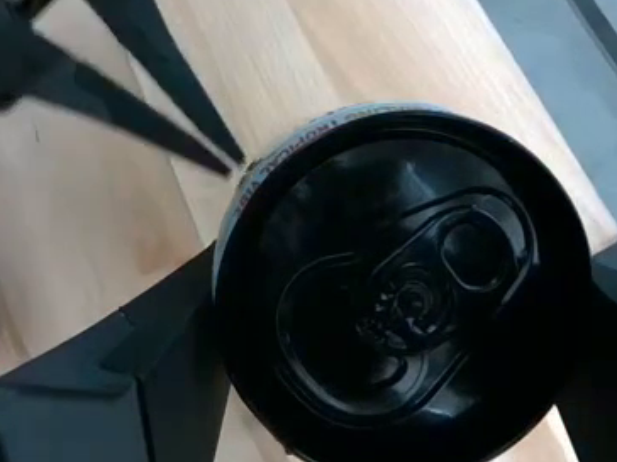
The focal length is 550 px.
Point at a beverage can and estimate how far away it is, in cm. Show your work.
Position in the image: (389, 254)
Endpoints: (214, 293), (582, 293)
Size in pixels = 582 - 214 = 368 px
Actual size ~ 5.7 cm
Distance from the camera = focal length * actual size / size in pixels = 550 * 5.7 / 368 = 8.5 cm
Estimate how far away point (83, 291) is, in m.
0.365
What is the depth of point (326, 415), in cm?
7.9
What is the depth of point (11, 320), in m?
0.351
